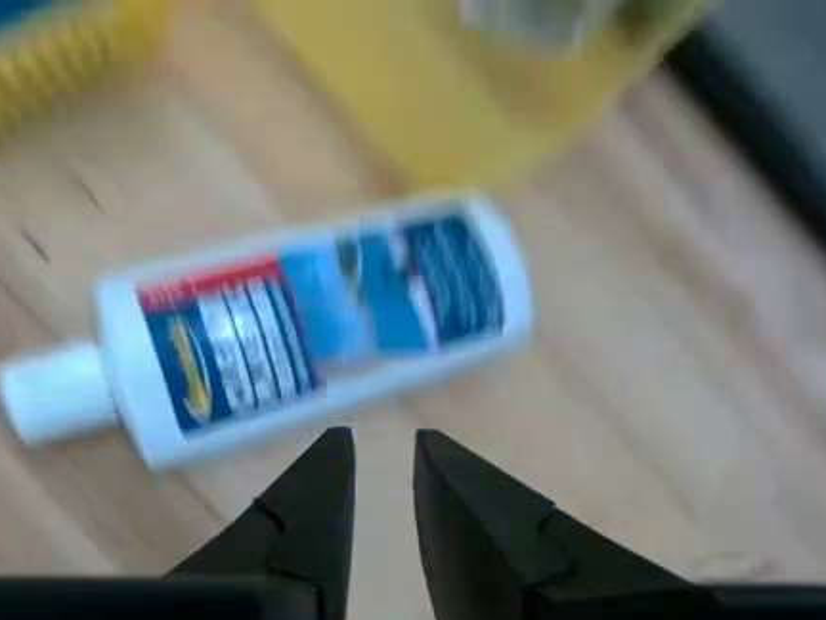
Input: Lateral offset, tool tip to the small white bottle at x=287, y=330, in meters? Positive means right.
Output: -0.023
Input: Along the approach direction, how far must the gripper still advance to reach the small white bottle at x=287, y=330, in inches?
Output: 3.8
